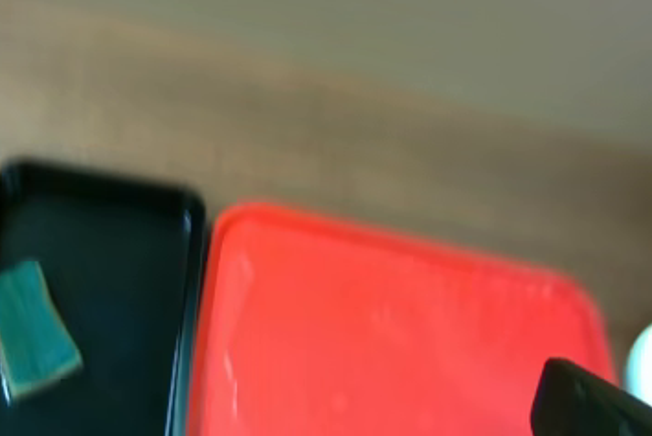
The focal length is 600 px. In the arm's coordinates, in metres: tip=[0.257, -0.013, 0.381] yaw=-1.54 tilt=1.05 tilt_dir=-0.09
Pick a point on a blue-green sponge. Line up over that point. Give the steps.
Blue-green sponge: at (26, 332)
Spot straight below the gripper: below the picture
Offset right in the picture: about -0.080 m
Offset up in the picture: about 0.127 m
Picture right, in the arm's axes = (cos(yaw), sin(yaw)) = (cos(-1.54), sin(-1.54)) = (0.031, -1.000)
Picture up, in the arm's axes = (-sin(yaw), cos(yaw)) = (1.000, 0.031)
Move = offset right * picture right + offset up * picture up = -0.080 * (0.031, -1.000) + 0.127 * (1.000, 0.031) = (0.125, 0.084) m
Goal = tip + move = (0.257, -0.013) + (0.125, 0.084) = (0.382, 0.071) m
Distance to move = sqrt(0.125^2 + 0.084^2) = 0.151 m
Lined up to begin with (within 0.02 m)? 0.151 >= 0.02, so no
